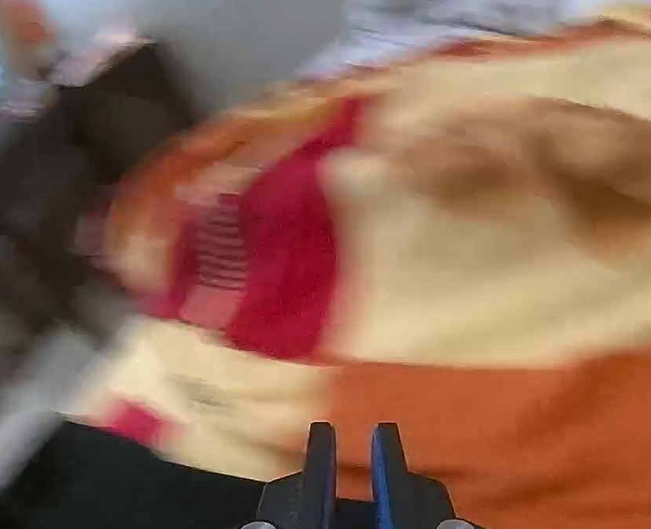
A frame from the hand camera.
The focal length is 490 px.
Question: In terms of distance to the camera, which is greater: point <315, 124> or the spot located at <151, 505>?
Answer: Point <315, 124>

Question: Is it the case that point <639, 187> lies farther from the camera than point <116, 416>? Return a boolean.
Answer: False

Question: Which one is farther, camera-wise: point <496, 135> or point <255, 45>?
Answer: Point <255, 45>

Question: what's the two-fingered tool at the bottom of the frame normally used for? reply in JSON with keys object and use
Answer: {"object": "gripper", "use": "grasping and holding objects"}

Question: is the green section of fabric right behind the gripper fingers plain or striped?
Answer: That section of fabric isn't green, it's orange, and it looks plain.

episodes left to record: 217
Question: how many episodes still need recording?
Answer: 217 episodes

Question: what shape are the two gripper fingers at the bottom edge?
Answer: They're long and narrow, like a pair of upright prongs.

